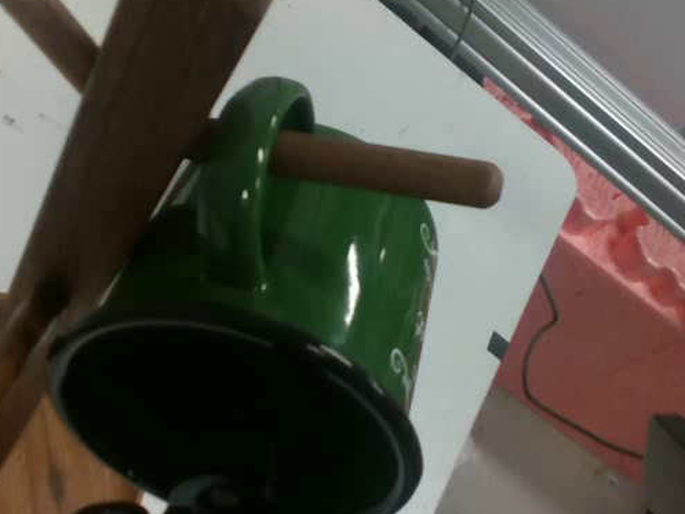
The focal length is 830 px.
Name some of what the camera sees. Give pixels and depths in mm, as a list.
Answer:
- peg [383,171]: 165 mm

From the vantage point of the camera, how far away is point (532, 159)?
67.4 cm

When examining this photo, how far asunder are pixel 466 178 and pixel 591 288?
1.007m

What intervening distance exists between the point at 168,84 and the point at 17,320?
9.3 centimetres

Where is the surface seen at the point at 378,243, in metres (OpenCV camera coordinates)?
(0.008, -0.003, 0.186)

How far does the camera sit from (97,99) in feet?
0.537

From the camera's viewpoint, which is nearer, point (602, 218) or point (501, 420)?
point (602, 218)

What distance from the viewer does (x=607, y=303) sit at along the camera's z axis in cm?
112.5

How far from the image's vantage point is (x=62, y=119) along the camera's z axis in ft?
1.607

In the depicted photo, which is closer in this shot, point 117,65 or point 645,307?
point 117,65

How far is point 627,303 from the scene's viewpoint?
1.104 m

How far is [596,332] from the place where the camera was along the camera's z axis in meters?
1.180

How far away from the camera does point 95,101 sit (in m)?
0.164

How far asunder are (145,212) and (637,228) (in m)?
0.968

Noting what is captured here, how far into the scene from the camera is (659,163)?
878mm

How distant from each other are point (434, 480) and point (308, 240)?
349 millimetres

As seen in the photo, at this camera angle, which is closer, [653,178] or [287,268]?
[287,268]

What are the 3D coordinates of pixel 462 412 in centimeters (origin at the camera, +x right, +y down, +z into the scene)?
(7.5, 9.8, 52.3)
